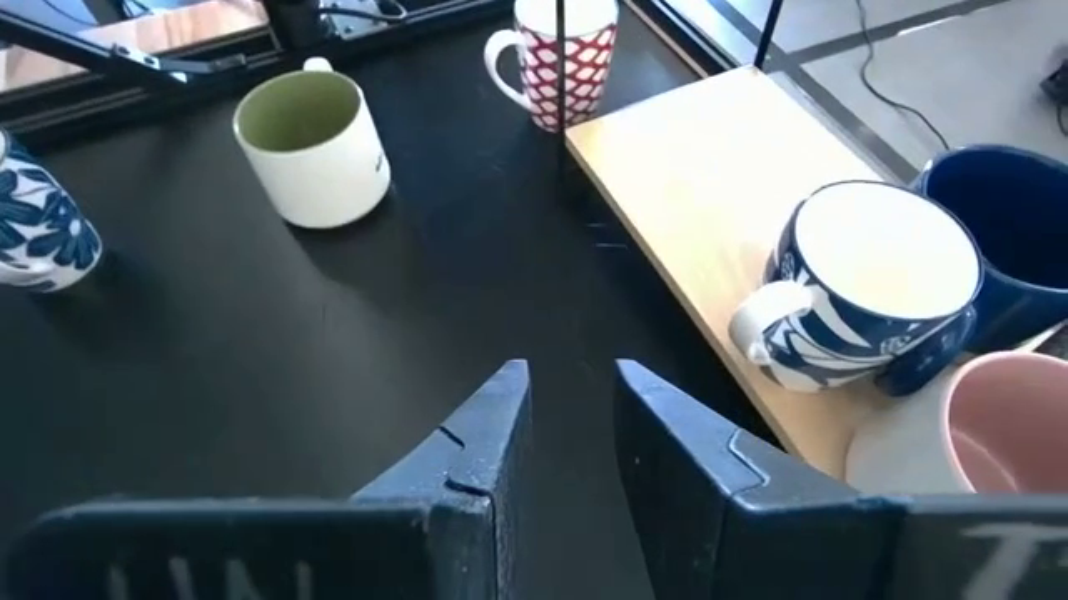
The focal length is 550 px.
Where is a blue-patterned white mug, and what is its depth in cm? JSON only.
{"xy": [858, 310], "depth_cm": 23.4}
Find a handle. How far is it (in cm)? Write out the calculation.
Location: (780, 299)
Opposite edges: (742, 350), (794, 281)
Size in the image = sqrt((794 - 742)**2 + (350 - 281)**2) = 86 px
Actual size ~ 4.0 cm
Distance from the camera = focal length * actual size / size in the image = 550 * 4.0 / 86 = 25.6 cm
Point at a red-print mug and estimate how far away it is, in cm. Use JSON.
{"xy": [539, 60], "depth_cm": 44.6}
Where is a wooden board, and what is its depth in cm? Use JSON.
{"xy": [179, 27], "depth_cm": 63.1}
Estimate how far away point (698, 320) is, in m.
0.362
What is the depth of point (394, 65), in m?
0.578
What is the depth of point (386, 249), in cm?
44.5
